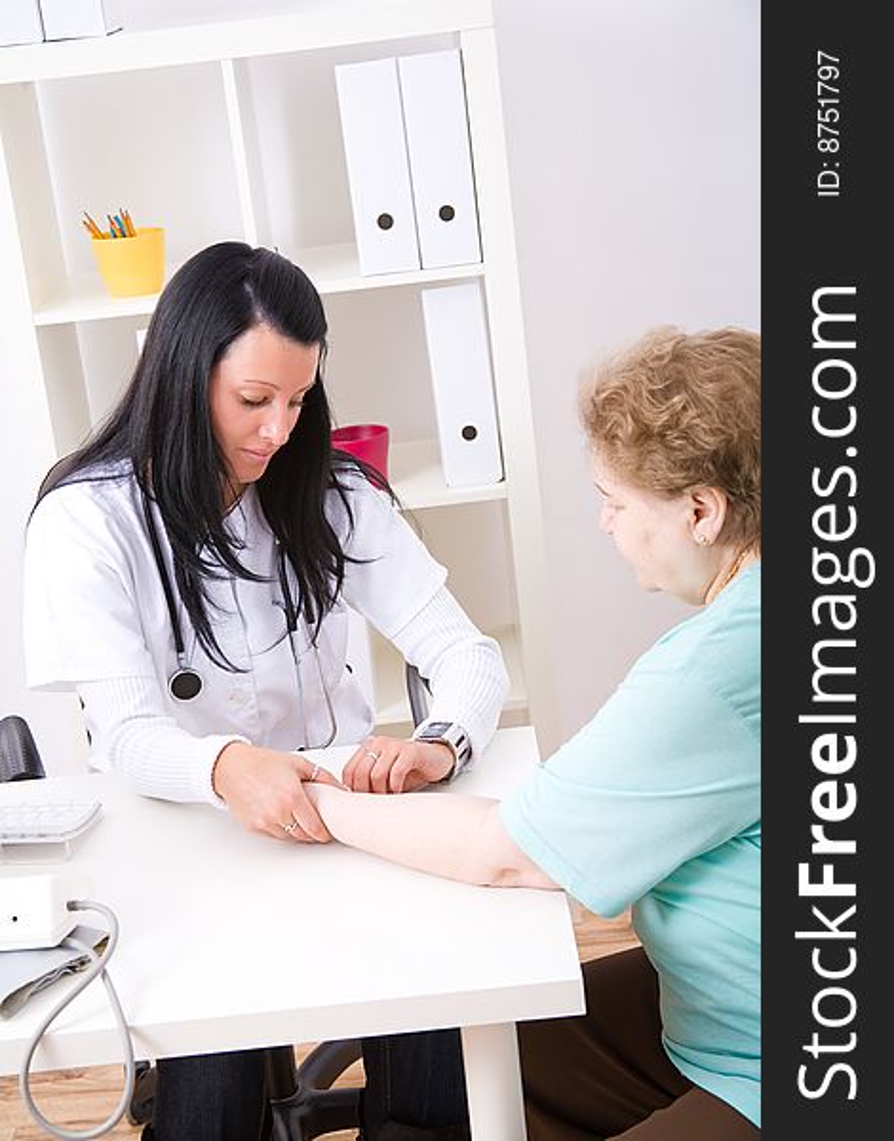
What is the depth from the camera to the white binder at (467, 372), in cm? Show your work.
Opposite edges: (450, 285), (476, 487)
True size across the view ≈ 31.1 cm
Size in the image = √((476 - 450)² + (487 - 285)²) = 204 px
Focal length ≈ 1590 px
Distance from the camera = focal length × true size / size in the image = 1590 × 31.1 / 204 = 242.4 cm
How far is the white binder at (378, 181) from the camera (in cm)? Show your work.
Opposite edges: (365, 61), (392, 274)
True size across the view ≈ 31.6 cm
Size in the image = √((392 - 365)² + (274 - 61)²) = 215 px
Distance from the camera = focal length × true size / size in the image = 1590 × 31.6 / 215 = 233.7 cm
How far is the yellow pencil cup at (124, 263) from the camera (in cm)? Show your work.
Opposite edges: (92, 251), (166, 251)
True size across the view ≈ 11.1 cm
Size in the image = 166 - 92 = 74 px
Distance from the camera = focal length × true size / size in the image = 1590 × 11.1 / 74 = 238.5 cm
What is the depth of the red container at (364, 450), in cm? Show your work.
Opposite edges: (333, 443), (389, 443)
True size across the view ≈ 8.8 cm
Size in the image = 389 - 333 = 56 px
Distance from the camera = focal length × true size / size in the image = 1590 × 8.8 / 56 = 249.9 cm
